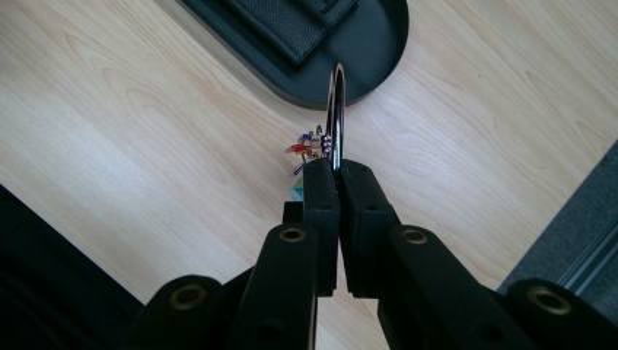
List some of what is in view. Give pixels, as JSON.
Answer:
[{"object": "key ring", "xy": [335, 110]}, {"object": "charms", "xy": [311, 150]}]

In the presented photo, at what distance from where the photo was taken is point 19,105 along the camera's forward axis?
28.9 centimetres

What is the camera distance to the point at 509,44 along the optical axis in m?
0.329

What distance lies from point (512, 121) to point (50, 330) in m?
0.493

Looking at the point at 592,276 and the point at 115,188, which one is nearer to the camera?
the point at 115,188

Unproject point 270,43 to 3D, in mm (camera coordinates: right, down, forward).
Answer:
(-35, -122, 292)

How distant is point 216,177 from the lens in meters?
0.302

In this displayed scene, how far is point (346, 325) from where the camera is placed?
1.017 feet

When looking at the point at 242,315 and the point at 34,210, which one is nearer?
the point at 242,315

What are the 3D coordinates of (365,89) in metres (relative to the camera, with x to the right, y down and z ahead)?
(0.056, -0.083, 0.311)

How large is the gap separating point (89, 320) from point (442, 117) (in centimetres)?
39.2

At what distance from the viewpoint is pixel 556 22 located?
1.094 ft

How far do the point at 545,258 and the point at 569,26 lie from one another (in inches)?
41.20

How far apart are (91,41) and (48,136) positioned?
97mm

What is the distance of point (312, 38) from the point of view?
294 mm

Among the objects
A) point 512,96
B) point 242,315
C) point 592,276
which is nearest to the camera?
point 242,315

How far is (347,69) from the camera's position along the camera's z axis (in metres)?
0.310

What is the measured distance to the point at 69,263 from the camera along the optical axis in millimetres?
292
